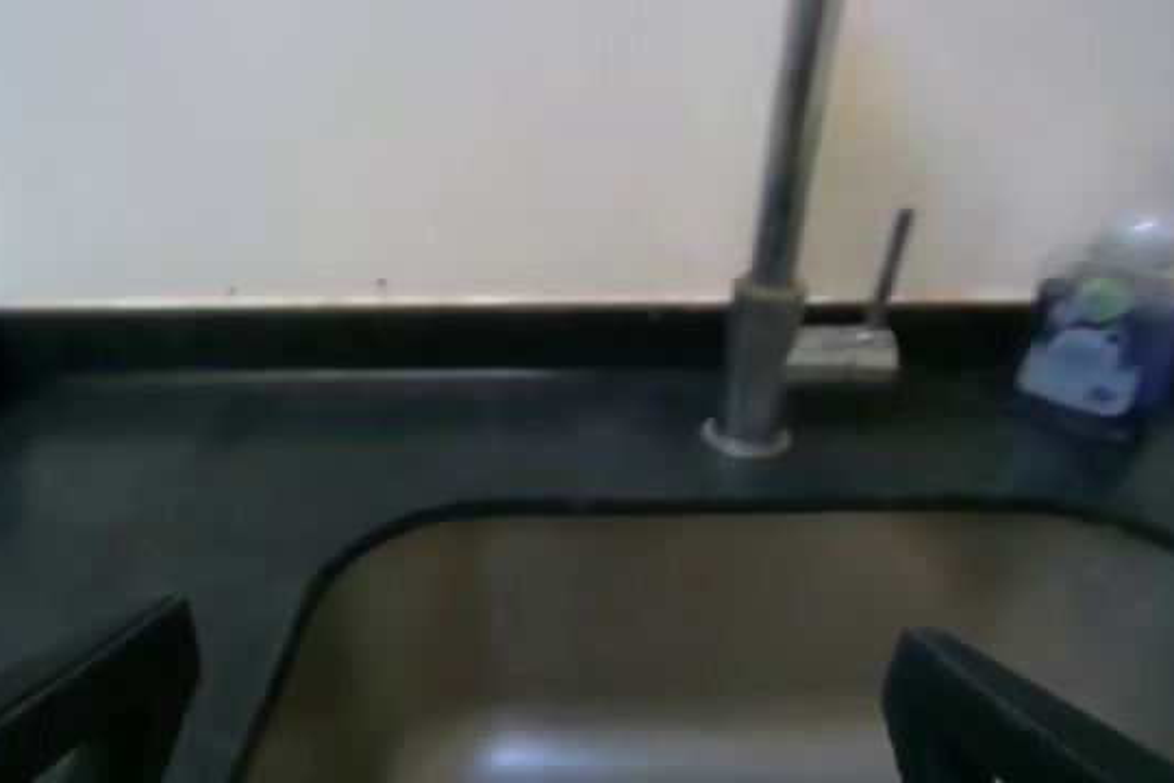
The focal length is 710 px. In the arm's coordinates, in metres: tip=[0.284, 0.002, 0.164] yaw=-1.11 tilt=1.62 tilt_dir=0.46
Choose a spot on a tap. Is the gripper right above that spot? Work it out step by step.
Tap: at (783, 218)
Where the gripper would land: below the picture
Gap right in the picture ≈ 0.114 m
Gap up in the picture ≈ 0.343 m
Picture right, in the arm's axes = (cos(yaw), sin(yaw)) = (cos(-1.11), sin(-1.11)) = (0.445, -0.896)
Picture up, in the arm's axes = (-sin(yaw), cos(yaw)) = (0.896, 0.445)
Move = gap right · picture right + gap up · picture up = 0.114 · (0.445, -0.896) + 0.343 · (0.896, 0.445) = (0.358, 0.050) m
Target = tip + move = (0.284, 0.002) + (0.358, 0.050) = (0.642, 0.052) m
Distance to move = √(0.358² + 0.050²) = 0.361 m
Lined up (within 0.02 m)? 0.361 ≥ 0.02, so no
